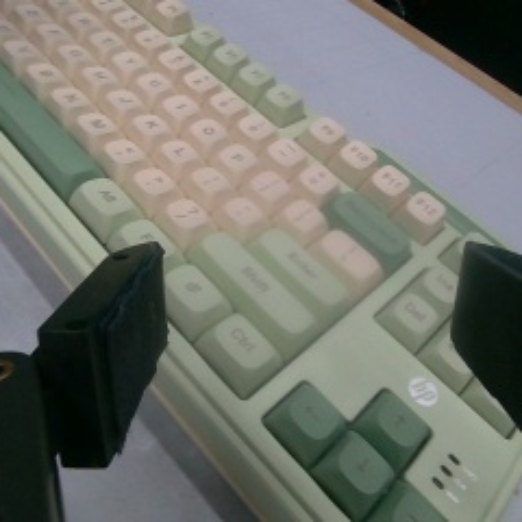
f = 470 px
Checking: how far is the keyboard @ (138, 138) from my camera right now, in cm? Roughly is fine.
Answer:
19 centimetres.
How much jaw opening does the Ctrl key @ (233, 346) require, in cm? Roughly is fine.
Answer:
Around 2 centimetres across.
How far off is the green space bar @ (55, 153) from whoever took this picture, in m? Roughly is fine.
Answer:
Roughly 0.17 metres from the viewpoint.
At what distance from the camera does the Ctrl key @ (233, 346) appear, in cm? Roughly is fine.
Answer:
Roughly 14 centimetres from the viewpoint.
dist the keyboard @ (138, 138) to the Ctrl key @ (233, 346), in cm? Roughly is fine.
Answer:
About 10 centimetres.
